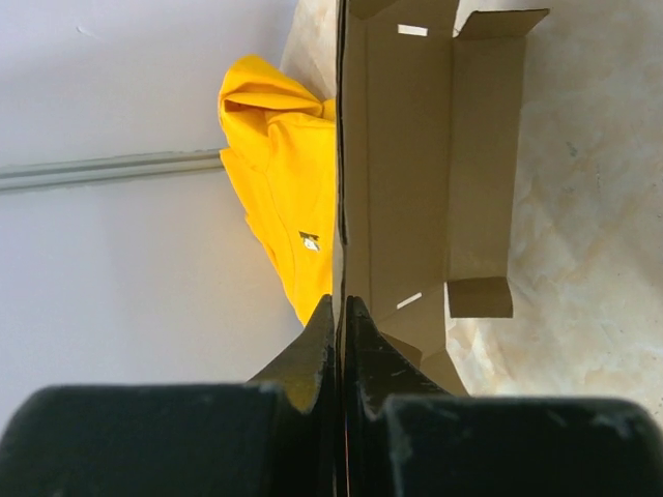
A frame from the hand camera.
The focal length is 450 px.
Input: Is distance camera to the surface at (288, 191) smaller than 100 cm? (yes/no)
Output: Yes
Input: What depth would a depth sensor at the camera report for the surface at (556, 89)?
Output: I'd estimate 27.8 cm.
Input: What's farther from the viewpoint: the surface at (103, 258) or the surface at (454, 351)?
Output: The surface at (103, 258) is the farther one.
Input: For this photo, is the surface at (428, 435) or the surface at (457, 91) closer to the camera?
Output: Pretty sure it's the surface at (428, 435).
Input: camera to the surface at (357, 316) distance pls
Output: Looks like 11.9 cm.
